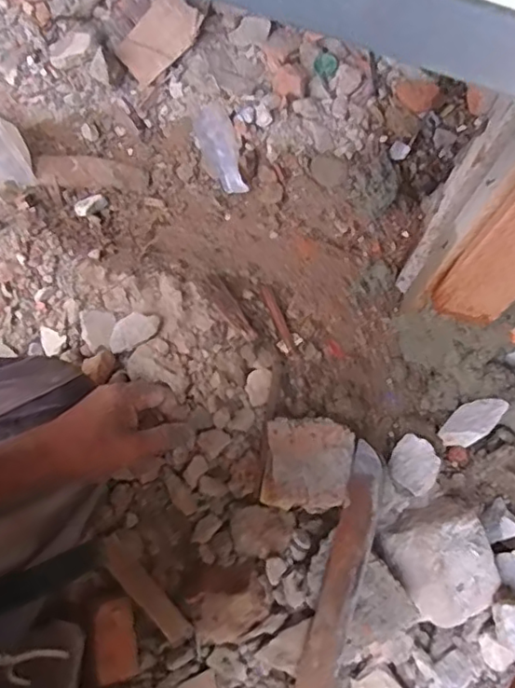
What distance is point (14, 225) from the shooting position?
27.77 inches

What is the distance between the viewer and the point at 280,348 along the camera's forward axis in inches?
26.80

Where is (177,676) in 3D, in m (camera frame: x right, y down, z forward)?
(-0.080, 0.331, 0.593)

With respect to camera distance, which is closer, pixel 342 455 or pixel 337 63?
pixel 342 455

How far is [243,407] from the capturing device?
649 mm

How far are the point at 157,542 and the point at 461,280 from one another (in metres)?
0.403

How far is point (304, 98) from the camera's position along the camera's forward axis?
0.724 m

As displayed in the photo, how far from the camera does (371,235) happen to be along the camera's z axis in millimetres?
719

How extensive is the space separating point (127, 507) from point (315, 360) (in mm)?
259

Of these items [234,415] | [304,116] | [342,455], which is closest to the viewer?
[342,455]

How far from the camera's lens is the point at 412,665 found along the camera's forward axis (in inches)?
22.32

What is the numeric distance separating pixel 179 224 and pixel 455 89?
0.378 meters

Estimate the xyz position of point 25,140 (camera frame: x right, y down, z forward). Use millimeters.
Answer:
(-292, -256, 753)

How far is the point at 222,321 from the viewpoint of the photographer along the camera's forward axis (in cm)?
67.9

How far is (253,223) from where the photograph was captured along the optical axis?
2.432 feet

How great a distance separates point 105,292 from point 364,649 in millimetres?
466

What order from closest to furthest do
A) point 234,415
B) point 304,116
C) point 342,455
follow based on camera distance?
1. point 342,455
2. point 234,415
3. point 304,116

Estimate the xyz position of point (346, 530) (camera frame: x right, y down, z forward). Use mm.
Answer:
(86, 179, 568)

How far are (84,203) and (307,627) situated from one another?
1.776 feet

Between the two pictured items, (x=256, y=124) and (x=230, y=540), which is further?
(x=256, y=124)

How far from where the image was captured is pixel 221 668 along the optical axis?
591 mm

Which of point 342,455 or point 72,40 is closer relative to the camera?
point 342,455

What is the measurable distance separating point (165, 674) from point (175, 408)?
0.277 meters
